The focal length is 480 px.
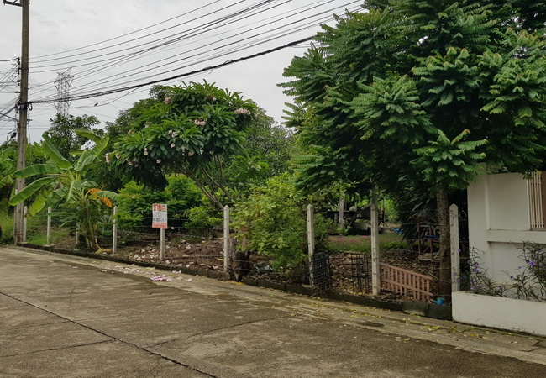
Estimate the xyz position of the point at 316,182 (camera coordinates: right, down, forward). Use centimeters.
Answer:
(74, -11, 809)

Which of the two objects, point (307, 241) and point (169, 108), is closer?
point (307, 241)

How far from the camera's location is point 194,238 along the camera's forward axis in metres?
15.0

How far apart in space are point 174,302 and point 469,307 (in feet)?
15.3

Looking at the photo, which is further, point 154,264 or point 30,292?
point 154,264

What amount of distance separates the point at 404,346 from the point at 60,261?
40.2ft

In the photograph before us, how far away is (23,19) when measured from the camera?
20.6 metres

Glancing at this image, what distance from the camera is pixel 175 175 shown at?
16.5 m

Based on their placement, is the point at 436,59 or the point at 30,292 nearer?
the point at 436,59

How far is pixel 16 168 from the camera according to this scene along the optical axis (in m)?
22.4

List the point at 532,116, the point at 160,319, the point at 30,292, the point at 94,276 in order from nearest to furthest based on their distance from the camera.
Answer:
the point at 532,116, the point at 160,319, the point at 30,292, the point at 94,276

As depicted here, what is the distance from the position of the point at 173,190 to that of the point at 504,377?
12905 mm

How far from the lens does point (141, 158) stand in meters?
12.9

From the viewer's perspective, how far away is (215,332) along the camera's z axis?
6062mm

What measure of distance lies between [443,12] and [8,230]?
70.0 feet

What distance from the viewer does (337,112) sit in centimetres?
728

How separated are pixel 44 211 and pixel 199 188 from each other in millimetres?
9934

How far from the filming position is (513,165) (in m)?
6.34

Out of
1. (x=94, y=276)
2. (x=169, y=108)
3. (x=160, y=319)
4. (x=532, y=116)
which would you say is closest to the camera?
(x=532, y=116)

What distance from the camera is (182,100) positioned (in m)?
13.7

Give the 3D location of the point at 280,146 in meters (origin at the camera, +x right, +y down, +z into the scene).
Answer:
(0.34, -2.00, 22.39)

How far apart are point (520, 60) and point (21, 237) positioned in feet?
67.5

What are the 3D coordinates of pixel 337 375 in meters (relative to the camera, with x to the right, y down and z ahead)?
(0.61, 1.76, 4.49)
